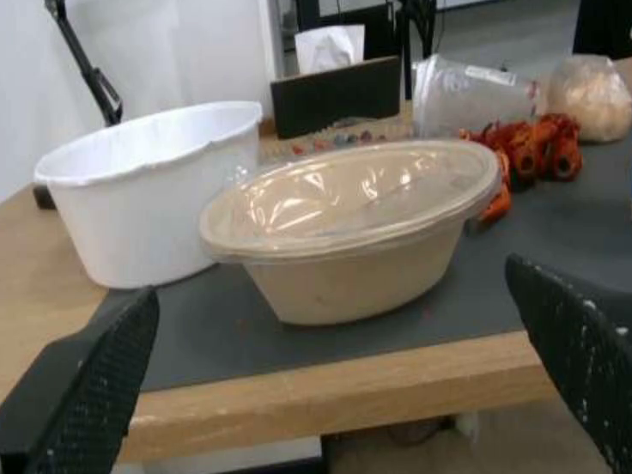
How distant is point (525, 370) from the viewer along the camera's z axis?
238 millimetres

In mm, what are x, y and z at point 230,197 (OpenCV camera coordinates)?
(-65, -22, 315)

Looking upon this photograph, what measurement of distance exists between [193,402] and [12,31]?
801 mm

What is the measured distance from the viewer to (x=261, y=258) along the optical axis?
0.772 feet

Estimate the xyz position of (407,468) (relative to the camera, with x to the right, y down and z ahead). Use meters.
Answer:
(0.250, 0.479, 1.154)

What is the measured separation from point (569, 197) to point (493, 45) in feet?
8.702

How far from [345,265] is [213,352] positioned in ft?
0.354

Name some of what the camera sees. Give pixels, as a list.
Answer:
- lidded beige bowl (353, 227)

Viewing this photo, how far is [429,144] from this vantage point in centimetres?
34.4

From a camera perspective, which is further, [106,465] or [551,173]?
[551,173]

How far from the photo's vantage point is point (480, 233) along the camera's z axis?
0.363 m

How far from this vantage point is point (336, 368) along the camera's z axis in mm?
257

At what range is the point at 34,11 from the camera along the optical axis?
752 mm

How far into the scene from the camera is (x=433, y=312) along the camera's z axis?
28.6cm

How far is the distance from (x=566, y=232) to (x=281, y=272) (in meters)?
0.244

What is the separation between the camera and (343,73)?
723 millimetres

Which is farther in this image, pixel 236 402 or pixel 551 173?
pixel 551 173

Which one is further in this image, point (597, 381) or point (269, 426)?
point (269, 426)
